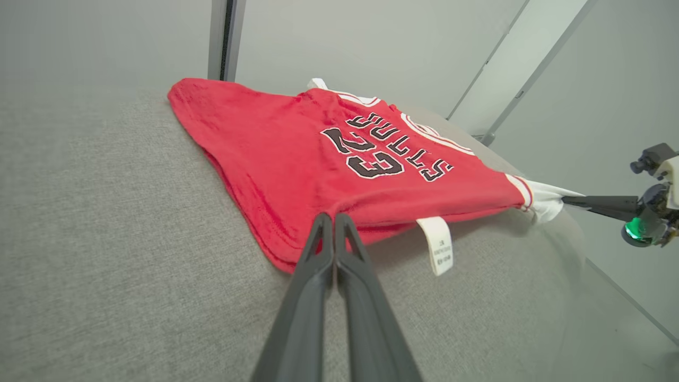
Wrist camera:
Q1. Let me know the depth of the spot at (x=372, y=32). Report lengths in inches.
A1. 28.7 in

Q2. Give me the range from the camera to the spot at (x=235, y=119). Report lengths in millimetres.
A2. 273 mm

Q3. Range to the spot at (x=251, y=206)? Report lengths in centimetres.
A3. 19.8 cm

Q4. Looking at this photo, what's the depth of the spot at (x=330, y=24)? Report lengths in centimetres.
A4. 65.5 cm

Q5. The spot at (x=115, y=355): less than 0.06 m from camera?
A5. No

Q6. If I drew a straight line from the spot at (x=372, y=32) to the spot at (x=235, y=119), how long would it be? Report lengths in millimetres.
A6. 640 mm

